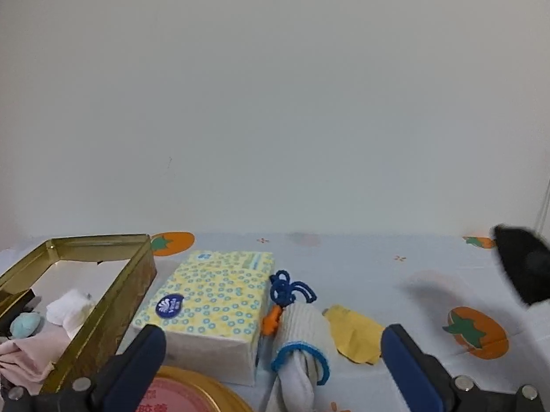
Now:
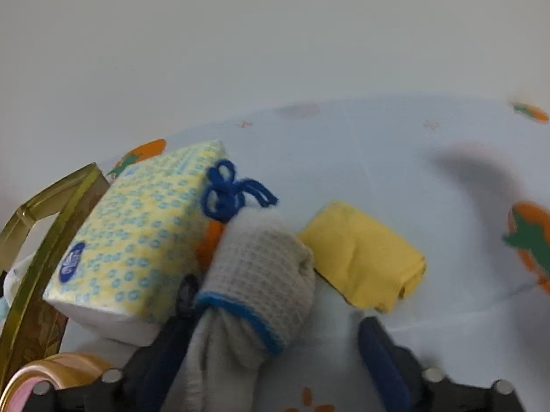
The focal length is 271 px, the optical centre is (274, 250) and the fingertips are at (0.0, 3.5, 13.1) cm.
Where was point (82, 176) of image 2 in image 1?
[129, 240]
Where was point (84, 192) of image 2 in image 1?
[141, 256]
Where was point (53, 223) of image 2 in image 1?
[121, 271]
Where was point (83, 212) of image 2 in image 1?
[139, 271]
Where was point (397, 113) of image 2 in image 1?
[376, 249]
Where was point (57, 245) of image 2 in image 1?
[121, 289]
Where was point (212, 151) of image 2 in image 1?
[271, 260]
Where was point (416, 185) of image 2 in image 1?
[388, 300]
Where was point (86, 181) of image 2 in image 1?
[143, 248]
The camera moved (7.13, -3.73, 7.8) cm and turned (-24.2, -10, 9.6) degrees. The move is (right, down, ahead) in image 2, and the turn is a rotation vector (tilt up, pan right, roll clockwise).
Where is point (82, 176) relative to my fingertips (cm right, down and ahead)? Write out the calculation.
Match in image 1: (129, 240)
Lens distortion: too large to triangulate
Depth by eye ≈ 23.7 cm
Right of the camera ≈ -21.2 cm
Down from the camera ≈ -8.2 cm
From the fingertips = (right, down, depth) − fingertips = (-21.2, -8.2, 23.7) − (0.0, 3.5, 13.1) = (-21.2, -11.7, 10.6) cm
Between the fingers? no
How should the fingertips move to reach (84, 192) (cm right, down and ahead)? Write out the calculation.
Match in image 1: (141, 256)
Lens distortion: too large to triangulate
Depth by eye ≈ 20.2 cm
Right of the camera ≈ -17.6 cm
Down from the camera ≈ -5.4 cm
From the fingertips = (right, down, depth) − fingertips = (-17.6, -5.4, 20.2) − (0.0, 3.5, 13.1) = (-17.6, -8.9, 7.1) cm
Between the fingers? no
